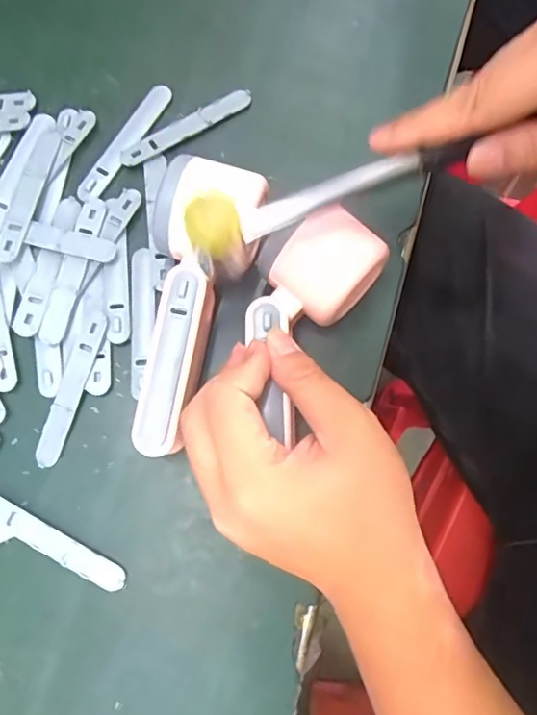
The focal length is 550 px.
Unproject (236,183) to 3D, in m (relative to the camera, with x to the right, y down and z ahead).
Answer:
(-0.018, -0.099, 0.310)

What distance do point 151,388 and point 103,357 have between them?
53 mm

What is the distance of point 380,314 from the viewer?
0.339m

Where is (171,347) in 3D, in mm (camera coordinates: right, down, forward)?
(-52, -5, 295)

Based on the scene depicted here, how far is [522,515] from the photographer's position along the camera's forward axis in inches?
16.13

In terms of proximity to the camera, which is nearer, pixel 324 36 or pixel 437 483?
pixel 324 36

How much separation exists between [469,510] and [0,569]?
16.26 inches

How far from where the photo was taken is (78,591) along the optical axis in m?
0.309

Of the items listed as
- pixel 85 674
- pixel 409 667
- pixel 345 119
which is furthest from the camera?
pixel 345 119

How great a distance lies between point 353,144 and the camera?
37.0 centimetres

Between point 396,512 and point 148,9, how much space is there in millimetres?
366

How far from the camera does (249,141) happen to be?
1.204 ft

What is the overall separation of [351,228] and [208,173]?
87mm

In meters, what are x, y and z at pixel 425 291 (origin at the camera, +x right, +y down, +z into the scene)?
(0.131, -0.055, 0.457)

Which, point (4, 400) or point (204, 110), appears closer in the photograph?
point (4, 400)

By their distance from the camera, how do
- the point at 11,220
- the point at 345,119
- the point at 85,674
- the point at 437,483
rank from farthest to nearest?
the point at 437,483 > the point at 345,119 > the point at 11,220 > the point at 85,674

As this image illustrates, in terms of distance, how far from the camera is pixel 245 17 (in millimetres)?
380

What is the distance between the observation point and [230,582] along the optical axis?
30.8cm

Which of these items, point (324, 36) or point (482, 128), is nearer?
point (482, 128)

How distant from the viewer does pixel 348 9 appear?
1.246ft

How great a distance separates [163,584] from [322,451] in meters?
0.131

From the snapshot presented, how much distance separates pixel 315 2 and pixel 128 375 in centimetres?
28.8

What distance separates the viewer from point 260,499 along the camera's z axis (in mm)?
235
